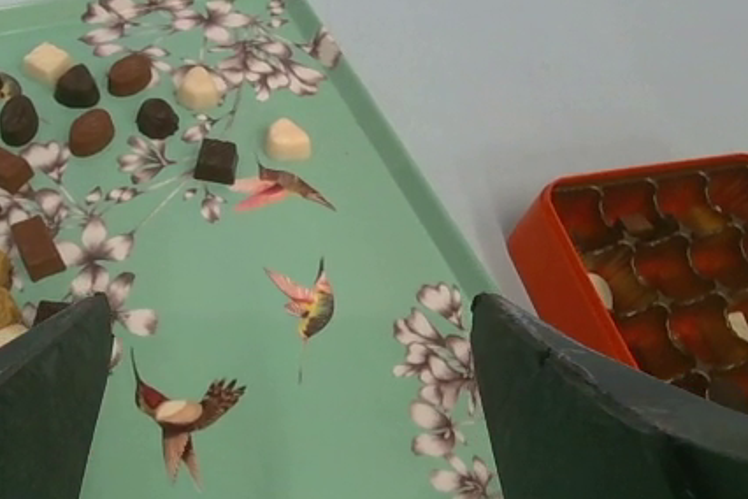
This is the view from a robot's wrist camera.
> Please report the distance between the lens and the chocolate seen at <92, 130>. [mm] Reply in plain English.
The chocolate seen at <92, 130> appears at a camera distance of 452 millimetres.
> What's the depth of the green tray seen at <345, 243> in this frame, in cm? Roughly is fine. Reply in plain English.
The estimated depth of the green tray seen at <345, 243> from the camera is 44 centimetres.
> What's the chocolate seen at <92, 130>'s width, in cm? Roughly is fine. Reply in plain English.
Edge to edge, the chocolate seen at <92, 130> spans 3 centimetres.
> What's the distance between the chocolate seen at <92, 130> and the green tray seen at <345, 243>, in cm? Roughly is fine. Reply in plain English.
As the crow flies, the chocolate seen at <92, 130> to the green tray seen at <345, 243> is 18 centimetres.
